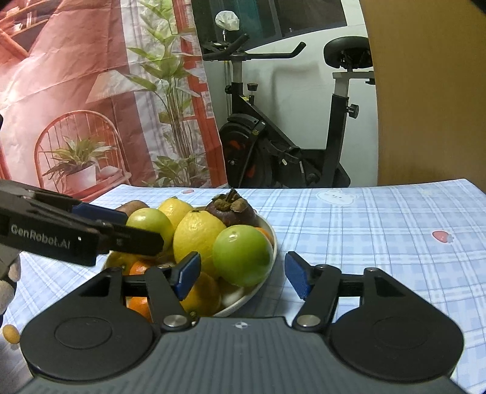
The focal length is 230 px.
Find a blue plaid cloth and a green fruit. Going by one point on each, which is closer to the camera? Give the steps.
Blue plaid cloth: at (353, 230), depth: about 23.9 cm
Green fruit: at (242, 251), depth: about 14.9 cm
Depths: 14.9 < 23.9
Answer: green fruit
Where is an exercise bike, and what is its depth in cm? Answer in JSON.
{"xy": [262, 158], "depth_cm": 111.8}
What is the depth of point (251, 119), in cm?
107.2
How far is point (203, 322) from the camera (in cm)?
5.5
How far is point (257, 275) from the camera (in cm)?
15.2
